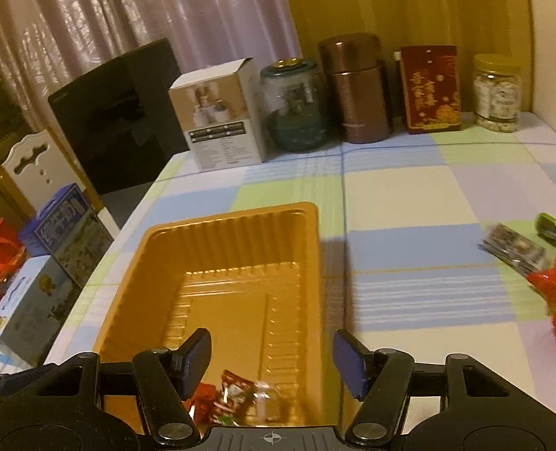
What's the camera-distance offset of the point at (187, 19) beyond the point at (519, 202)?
About 89.4 cm.

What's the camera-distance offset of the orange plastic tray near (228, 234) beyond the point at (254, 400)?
About 13.6 cm.

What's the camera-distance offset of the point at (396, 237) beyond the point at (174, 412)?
About 31.8 cm.

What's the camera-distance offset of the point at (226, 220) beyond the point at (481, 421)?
About 32.6 cm.

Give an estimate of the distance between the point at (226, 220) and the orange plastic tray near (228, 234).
About 1.8 cm.

